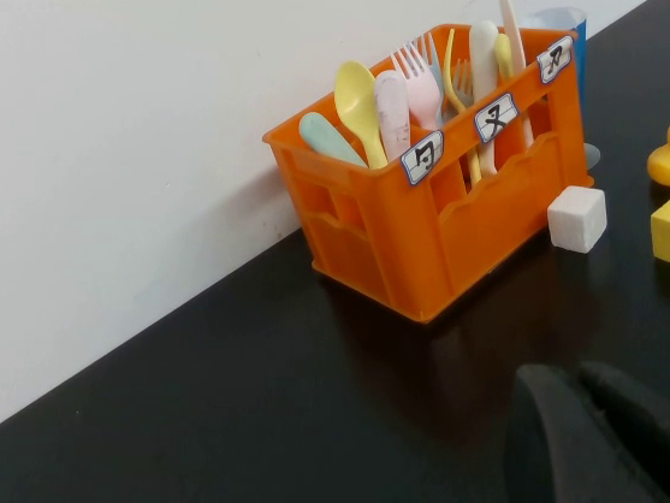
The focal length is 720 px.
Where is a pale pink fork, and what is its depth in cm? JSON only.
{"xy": [422, 88], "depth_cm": 52.7}
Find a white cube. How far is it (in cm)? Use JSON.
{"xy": [577, 211], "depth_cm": 51.8}
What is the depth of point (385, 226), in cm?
48.1
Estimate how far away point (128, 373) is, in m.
0.60
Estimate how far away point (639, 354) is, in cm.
43.7
